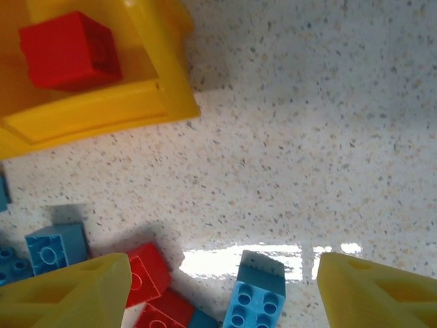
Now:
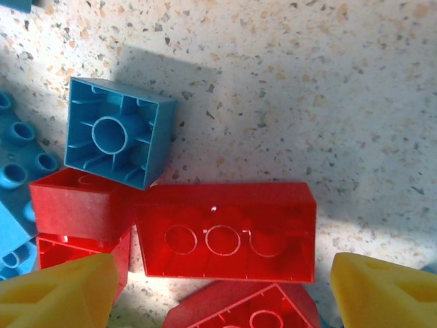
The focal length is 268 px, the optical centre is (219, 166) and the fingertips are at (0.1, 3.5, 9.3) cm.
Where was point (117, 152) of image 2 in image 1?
[54, 262]
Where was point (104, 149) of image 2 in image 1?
[48, 263]
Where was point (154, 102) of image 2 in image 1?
[59, 234]
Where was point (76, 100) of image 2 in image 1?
[30, 245]
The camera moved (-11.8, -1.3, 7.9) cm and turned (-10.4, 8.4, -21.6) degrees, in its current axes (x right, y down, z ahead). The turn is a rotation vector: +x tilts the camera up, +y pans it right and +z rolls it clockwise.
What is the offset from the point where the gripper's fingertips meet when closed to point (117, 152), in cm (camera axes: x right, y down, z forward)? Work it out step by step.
Match in image 1: (54, 262)
Lens distortion: small
Corrected for the turn = (54, 262) rotated by (10.4, -8.4, 21.6) degrees = (-17, 139)
Disparity in x = -17 − 117 = -134 px
Pixels from centre = -17 − 219 = -236 px
Depth = (focal length × move right − pixels from centre × move ahead) / disparity = (268 × (-11.8) − (-236) × 7.9) / (-134) = (-3162.4 − (-1864.4)) / (-134) = -1298 / (-134) = 9.7 cm
Right of the camera = (x − centre x) × depth / focal length = (117 − 219) × 9.7 / 268 = -3.7 cm
Down from the camera = (y − centre y) × depth / focal length = (152 − 166) × 9.7 / 268 = -0.5 cm
From the fingertips = (right, down, depth) − fingertips = (-3.7, -0.5, 9.7) − (0.1, 3.5, 9.3) = (-3.8, -4.0, 0.4) cm
Between the fingers? no
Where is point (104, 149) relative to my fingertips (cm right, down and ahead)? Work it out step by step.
Match in image 1: (48, 263)
Lens distortion: small
Corrected for the turn = (48, 263) rotated by (10.4, -8.4, 21.6) degrees = (-25, 138)
Disparity in x = -25 − 104 = -129 px
Pixels from centre = -25 − 219 = -244 px
Depth = (focal length × move right − pixels from centre × move ahead) / disparity = (268 × (-11.8) − (-244) × 7.9) / (-129) = (-3162.4 − (-1927.6)) / (-129) = -1234.8 / (-129) = 9.6 cm
Right of the camera = (x − centre x) × depth / focal length = (104 − 219) × 9.6 / 268 = -4.1 cm
Down from the camera = (y − centre y) × depth / focal length = (149 − 166) × 9.6 / 268 = -0.6 cm
From the fingertips = (right, down, depth) − fingertips = (-4.1, -0.6, 9.6) − (0.1, 3.5, 9.3) = (-4.2, -4.1, 0.3) cm
Between the fingers? no
